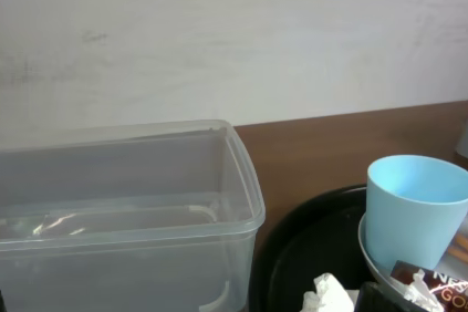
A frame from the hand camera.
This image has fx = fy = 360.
1. In OpenGL-style texture coordinates with v = 0 at the bottom of the image, which has the greater v, the blue cup or the wrapper?
the blue cup
2. After mirroring the image top-to-bottom, on which side of the gripper, left or right, would the blue cup sit?
right
3. Which side of the image, right or left, is farther from the blue cup?
left
4. Would the test x < width / 2 evaluate to true for the wrapper?
no
